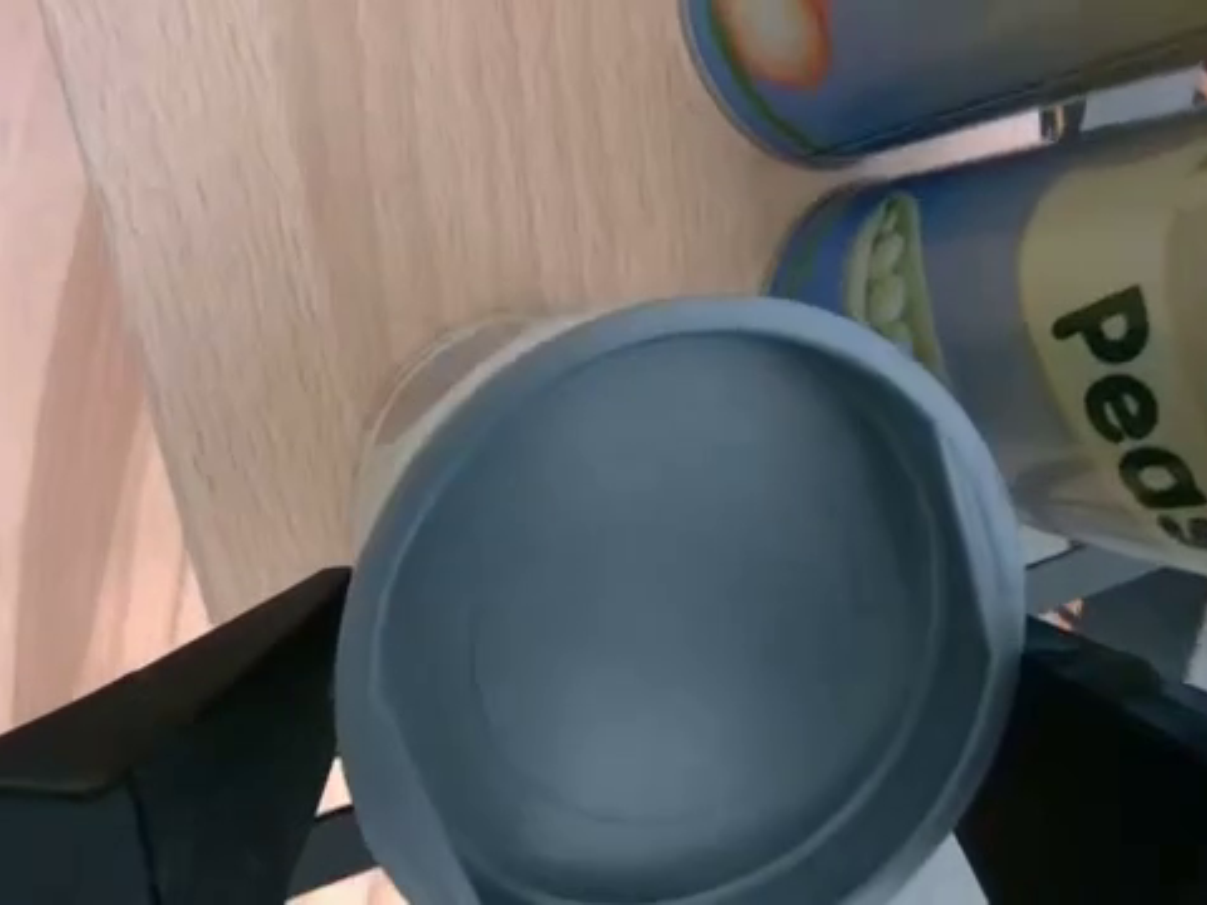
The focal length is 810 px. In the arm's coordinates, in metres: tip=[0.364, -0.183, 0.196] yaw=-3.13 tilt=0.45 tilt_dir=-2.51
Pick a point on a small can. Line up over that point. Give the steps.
Small can: pixel (843, 76)
Spot straight below the gripper: (623, 597)
Offset right in the image: about 0.050 m
Offset up in the image: about 0.080 m
Image right, in the arm's axes = (cos(yaw), sin(yaw)) = (cos(-3.13), sin(-3.13)) = (-1.000, -0.012)
Image up, in the arm's axes = (-sin(yaw), cos(yaw)) = (0.012, -1.000)
Move = offset right * image right + offset up * image up = 0.050 * (-1.000, -0.012) + 0.080 * (0.012, -1.000) = (-0.049, -0.081) m
New position = tip + move = (0.364, -0.183) + (-0.049, -0.081) = (0.315, -0.264) m
Length of the move = sqrt((-0.049)^2 + (-0.081)^2) = 0.095 m
Lined up before the move (within 0.02 m)? 0.095 >= 0.02, so no
